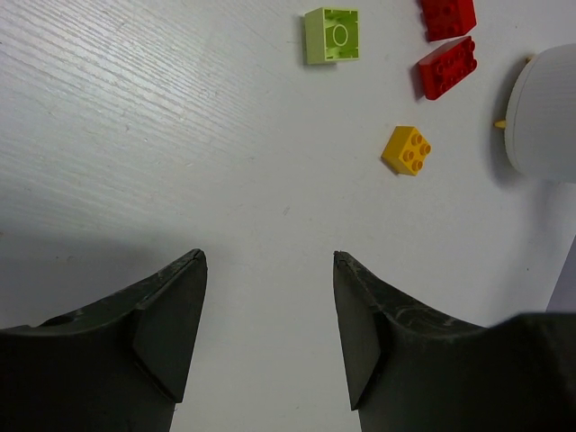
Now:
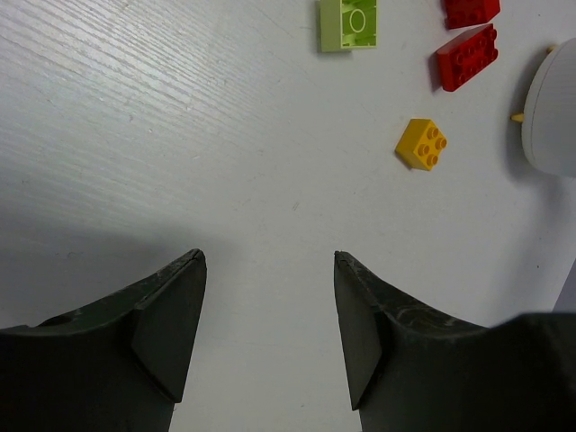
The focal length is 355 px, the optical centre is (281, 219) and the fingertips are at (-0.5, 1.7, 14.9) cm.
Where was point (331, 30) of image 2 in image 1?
[316, 43]
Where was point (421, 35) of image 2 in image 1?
[403, 47]
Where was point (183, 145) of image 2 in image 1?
[177, 153]
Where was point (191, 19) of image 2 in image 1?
[183, 35]
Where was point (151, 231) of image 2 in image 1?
[147, 236]
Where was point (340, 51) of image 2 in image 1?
[325, 64]
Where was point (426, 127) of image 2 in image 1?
[410, 134]
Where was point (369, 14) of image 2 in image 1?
[351, 29]
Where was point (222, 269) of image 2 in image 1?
[217, 272]
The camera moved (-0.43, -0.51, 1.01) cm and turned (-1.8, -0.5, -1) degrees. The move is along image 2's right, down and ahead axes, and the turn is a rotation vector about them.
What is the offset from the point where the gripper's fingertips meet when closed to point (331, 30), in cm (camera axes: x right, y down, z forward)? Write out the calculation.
In image 1: (316, 43)
Lens distortion: small
Without the rotation = (316, 43) rotated by (1.8, 0.5, 1) degrees = (323, 29)
Disparity in x = 323 - 331 = -8 px, too small to triangulate
Depth by eye: about 21.7 cm
Right of the camera: about 3.1 cm
Down from the camera: about -11.7 cm
From the fingertips = (right, down, depth) - fingertips = (3.1, -11.7, 21.7) - (-0.5, 1.7, 14.9) = (3.6, -13.4, 6.8) cm
Would the fingertips close on that exact spot? no
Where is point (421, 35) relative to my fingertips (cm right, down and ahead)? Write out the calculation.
In image 1: (403, 47)
Lens distortion: small
Without the rotation = (403, 47) rotated by (1.8, 0.5, 1) degrees = (412, 35)
Disparity in x = 412 - 421 = -9 px, too small to triangulate
Depth by eye: about 28.0 cm
Right of the camera: about 11.2 cm
Down from the camera: about -14.7 cm
From the fingertips = (right, down, depth) - fingertips = (11.2, -14.7, 28.0) - (-0.5, 1.7, 14.9) = (11.7, -16.4, 13.1) cm
Would the fingertips close on that exact spot? no
